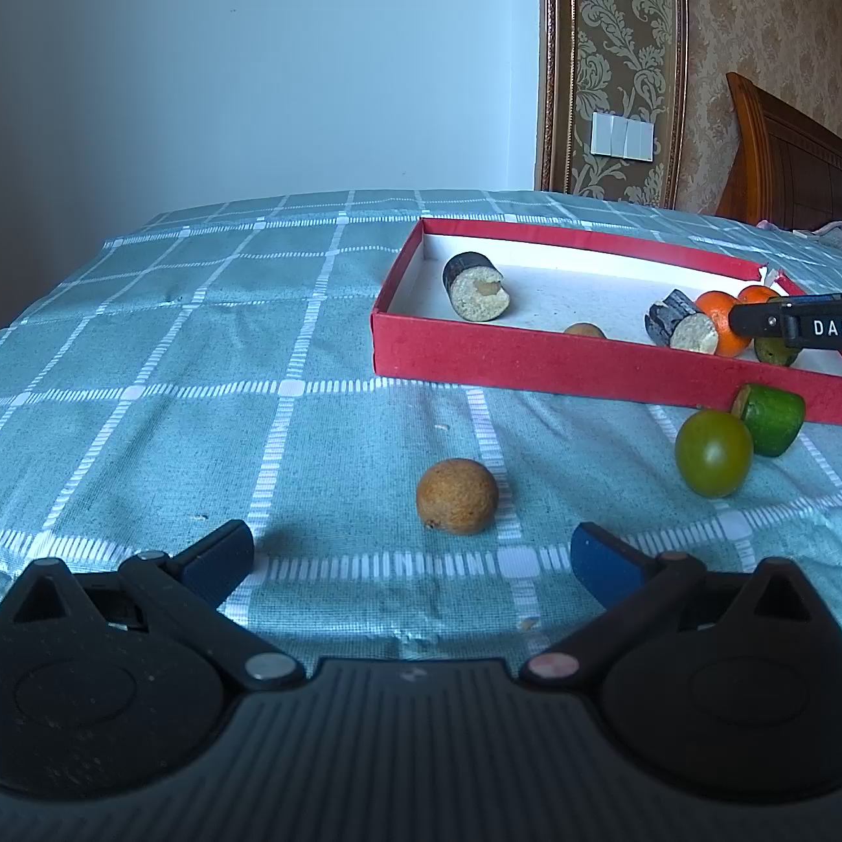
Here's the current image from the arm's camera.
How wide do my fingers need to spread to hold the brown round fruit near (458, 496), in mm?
27 millimeters
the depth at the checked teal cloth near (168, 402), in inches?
8.8 inches
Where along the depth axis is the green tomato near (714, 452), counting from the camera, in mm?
159 millimeters
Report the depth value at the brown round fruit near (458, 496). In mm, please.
151 millimeters
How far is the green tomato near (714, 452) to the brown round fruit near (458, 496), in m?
0.101 meters
